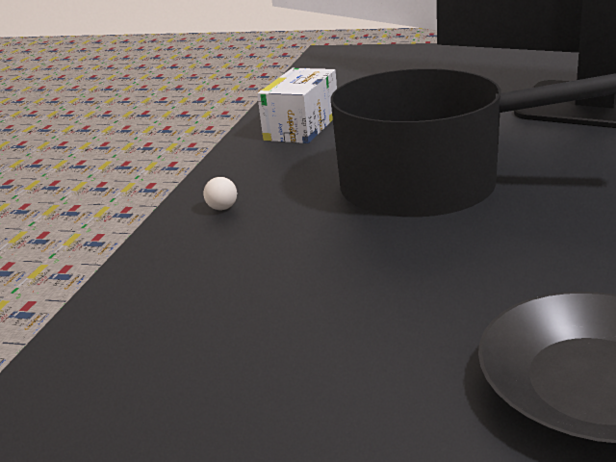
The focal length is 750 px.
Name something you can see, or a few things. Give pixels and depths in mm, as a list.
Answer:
- box (296, 105): 1062 mm
- pot (442, 148): 811 mm
- plate (606, 367): 585 mm

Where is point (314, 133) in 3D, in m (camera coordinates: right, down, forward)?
(0.009, -0.143, 1.100)

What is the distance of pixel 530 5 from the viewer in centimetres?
109.4

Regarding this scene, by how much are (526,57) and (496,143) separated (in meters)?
0.587

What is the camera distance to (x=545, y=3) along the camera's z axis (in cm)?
108.2

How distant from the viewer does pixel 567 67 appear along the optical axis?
4.254ft

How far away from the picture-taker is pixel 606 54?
104.4 cm

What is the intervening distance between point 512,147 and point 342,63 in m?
0.534

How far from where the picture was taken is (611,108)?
1.074 metres

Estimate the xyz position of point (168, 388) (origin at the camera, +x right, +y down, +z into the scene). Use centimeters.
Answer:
(-11.4, 12.9, 62.4)

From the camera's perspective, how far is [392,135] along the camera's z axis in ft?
2.655

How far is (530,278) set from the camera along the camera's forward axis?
71.6 cm

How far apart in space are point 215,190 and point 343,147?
159mm

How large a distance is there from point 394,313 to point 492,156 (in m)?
0.273

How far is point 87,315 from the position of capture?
2.413ft
